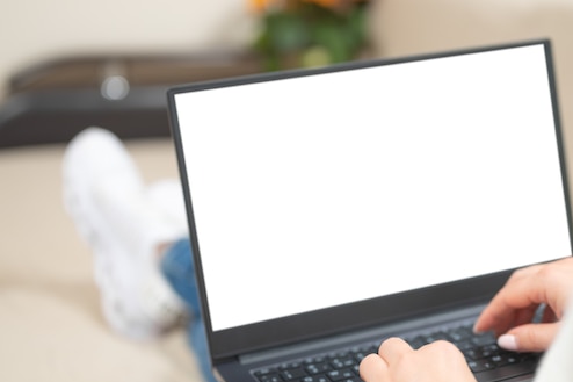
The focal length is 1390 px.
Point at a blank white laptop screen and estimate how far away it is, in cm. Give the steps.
Location: (370, 181)
Edges: (196, 213), (555, 146)
Apparent size = √((555 - 196)² + (213 - 146)²) = 365 px
True size ≈ 33.0 cm
Distance from the camera = focal length · true size / apparent size = 1390 · 33.0 / 365 = 125.7 cm
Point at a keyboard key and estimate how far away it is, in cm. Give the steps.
Location: (503, 373)
Edges: (477, 379), (535, 366)
Apparent size = √((535 - 477)² + (379 - 366)²) = 59 px
True size ≈ 4.9 cm
Distance from the camera = focal length · true size / apparent size = 1390 · 4.9 / 59 = 115.4 cm
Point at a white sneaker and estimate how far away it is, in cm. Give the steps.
Location: (121, 235)
Edges: (86, 130), (156, 334)
Apparent size = √((156 - 86)² + (334 - 130)²) = 216 px
True size ≈ 27.0 cm
Distance from the camera = focal length · true size / apparent size = 1390 · 27.0 / 216 = 173.8 cm
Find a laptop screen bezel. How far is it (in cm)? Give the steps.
Location: (358, 308)
Edges: (202, 311), (560, 134)
Apparent size = √((560 - 202)² + (311 - 134)²) = 399 px
True size ≈ 35.8 cm
Distance from the camera = focal length · true size / apparent size = 1390 · 35.8 / 399 = 124.7 cm
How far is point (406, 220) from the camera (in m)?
1.275
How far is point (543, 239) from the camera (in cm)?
131.5
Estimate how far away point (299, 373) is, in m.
1.166
